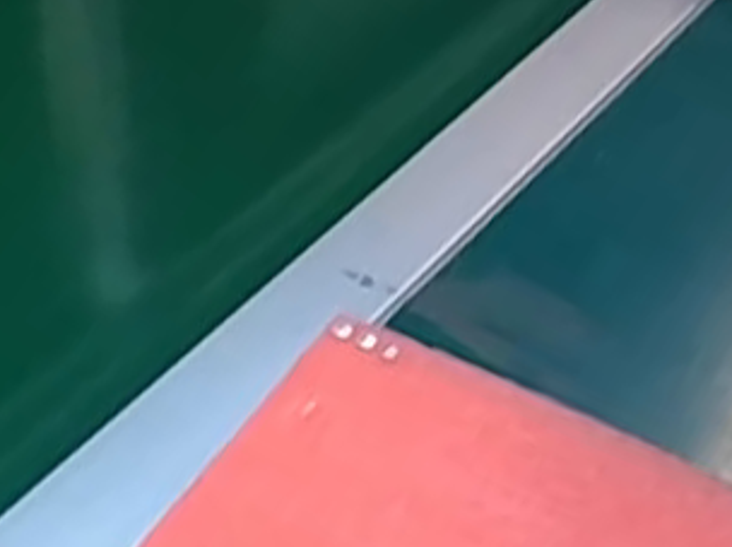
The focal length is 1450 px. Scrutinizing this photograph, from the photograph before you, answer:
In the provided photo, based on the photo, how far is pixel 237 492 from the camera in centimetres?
40.3

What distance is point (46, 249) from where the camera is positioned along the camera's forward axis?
133.6cm

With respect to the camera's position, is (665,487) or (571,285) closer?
(665,487)

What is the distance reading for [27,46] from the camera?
1.185 meters

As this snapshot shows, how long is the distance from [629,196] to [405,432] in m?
0.153

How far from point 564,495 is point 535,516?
12 mm

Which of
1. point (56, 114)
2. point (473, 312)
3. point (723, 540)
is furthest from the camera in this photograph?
point (56, 114)

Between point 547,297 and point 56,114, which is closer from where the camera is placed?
point 547,297

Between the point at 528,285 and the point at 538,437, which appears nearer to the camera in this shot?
the point at 538,437

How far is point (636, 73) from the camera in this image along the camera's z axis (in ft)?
1.834

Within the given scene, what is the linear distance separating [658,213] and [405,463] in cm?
16.3

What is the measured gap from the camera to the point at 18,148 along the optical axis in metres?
1.259

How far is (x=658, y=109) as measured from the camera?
0.549 m

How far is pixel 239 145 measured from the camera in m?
1.525

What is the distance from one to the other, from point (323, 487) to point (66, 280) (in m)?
1.005

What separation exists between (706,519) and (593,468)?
3.5cm

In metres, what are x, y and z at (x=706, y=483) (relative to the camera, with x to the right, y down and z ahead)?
(0.100, 0.061, 0.420)

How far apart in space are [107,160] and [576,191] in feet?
2.850

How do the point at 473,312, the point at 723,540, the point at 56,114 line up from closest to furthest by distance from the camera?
the point at 723,540 → the point at 473,312 → the point at 56,114

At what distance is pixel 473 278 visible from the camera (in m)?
0.490

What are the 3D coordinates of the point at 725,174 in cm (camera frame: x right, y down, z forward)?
(13.2, -3.6, 53.7)

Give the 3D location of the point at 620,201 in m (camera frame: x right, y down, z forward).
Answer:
(0.091, -0.026, 0.525)

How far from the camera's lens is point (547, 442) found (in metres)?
0.425
